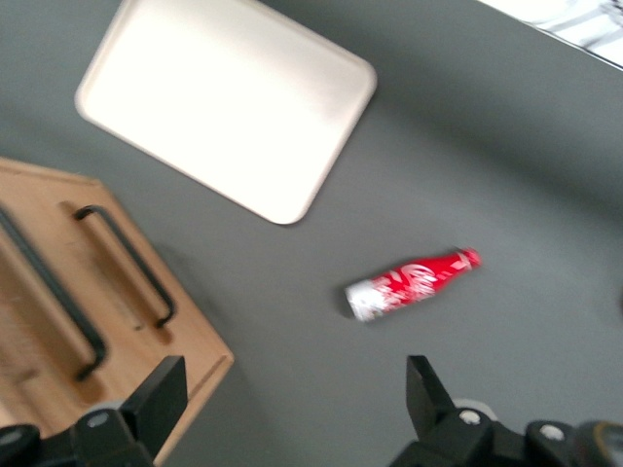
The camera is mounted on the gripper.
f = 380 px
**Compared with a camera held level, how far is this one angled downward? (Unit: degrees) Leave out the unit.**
87

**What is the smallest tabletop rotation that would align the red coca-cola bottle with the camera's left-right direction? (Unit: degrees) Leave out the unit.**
21

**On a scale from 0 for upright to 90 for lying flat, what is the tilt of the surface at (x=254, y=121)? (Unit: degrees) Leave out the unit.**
90

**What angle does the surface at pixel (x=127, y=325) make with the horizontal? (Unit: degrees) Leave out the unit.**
89

